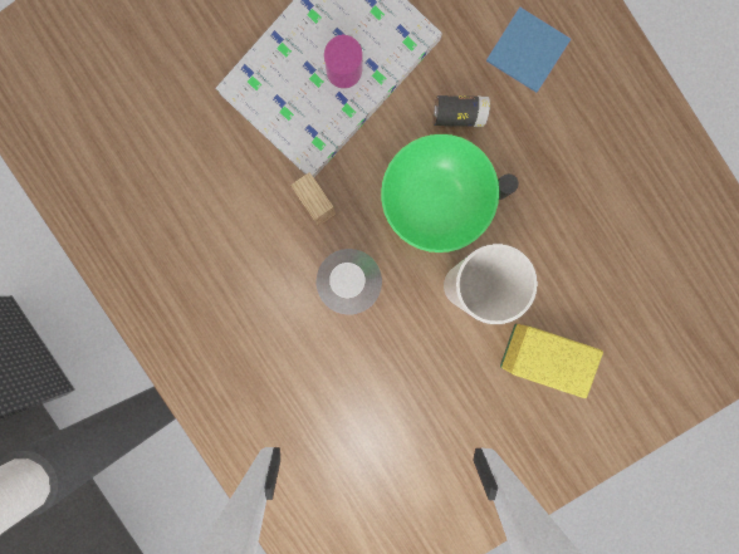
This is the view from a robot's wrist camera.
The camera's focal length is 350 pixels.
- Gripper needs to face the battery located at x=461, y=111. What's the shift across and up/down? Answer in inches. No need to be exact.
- 5 inches to the right, 5 inches up
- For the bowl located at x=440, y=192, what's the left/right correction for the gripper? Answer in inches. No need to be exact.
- 4 inches to the right
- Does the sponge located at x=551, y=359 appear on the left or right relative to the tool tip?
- right
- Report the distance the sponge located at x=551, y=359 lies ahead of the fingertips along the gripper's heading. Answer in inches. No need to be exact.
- 11 inches
